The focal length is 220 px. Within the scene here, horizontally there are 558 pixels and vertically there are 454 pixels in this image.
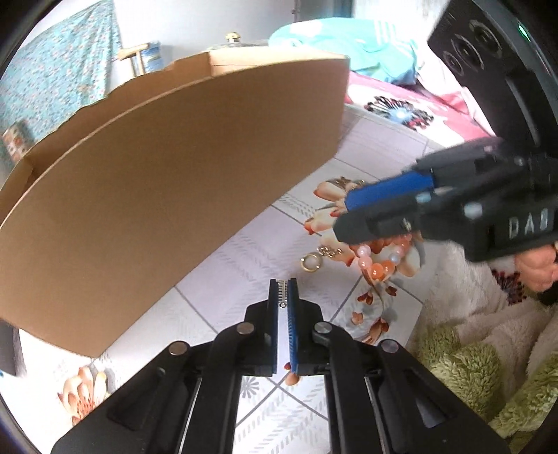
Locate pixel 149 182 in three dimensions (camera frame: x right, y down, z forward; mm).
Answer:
(-56, -23, 77)

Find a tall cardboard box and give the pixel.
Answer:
(167,182)

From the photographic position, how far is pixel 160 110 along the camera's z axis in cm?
6.1

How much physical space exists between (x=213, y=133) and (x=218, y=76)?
0.028 m

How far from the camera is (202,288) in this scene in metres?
0.133

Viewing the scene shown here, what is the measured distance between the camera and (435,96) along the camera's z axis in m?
0.401

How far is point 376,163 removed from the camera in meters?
0.210

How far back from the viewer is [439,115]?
0.278 meters

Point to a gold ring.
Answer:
[309,262]

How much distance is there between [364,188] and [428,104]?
43.9cm

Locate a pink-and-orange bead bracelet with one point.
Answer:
(380, 264)

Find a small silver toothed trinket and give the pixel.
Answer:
[283, 292]

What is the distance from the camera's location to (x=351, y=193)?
5.01 inches

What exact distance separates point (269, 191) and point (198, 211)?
0.063m

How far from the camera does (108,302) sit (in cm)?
8.9

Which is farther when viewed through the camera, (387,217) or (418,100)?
(418,100)

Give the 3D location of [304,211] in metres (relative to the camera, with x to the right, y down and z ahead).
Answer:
(0.020, -0.020, 0.173)

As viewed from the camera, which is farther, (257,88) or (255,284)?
(255,284)

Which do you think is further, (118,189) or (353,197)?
(353,197)

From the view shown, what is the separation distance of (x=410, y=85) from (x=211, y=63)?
1.996ft

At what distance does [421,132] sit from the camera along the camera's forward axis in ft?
0.823
